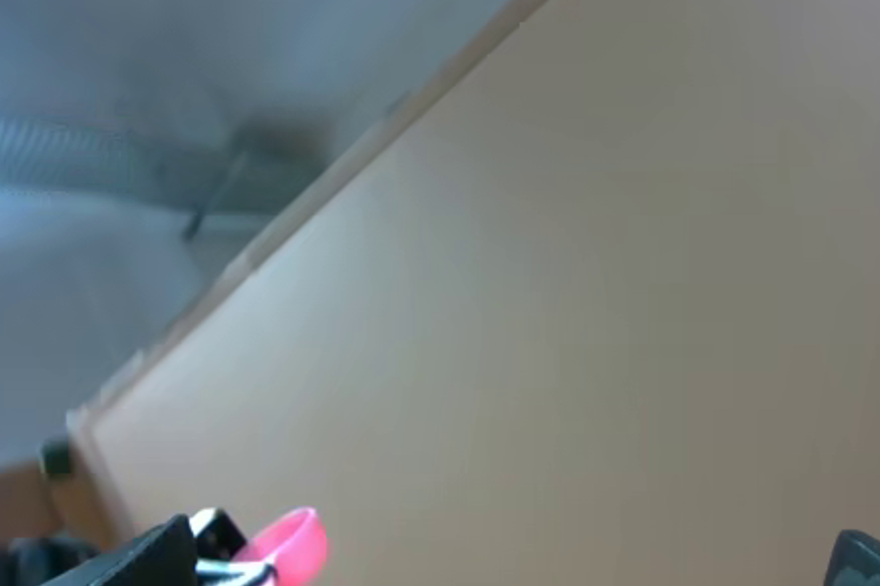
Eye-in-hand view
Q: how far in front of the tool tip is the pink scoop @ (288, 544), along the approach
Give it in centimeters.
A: 28.0
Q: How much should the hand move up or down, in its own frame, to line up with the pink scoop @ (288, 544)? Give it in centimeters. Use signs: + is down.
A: 26.5
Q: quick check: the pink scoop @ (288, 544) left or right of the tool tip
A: left
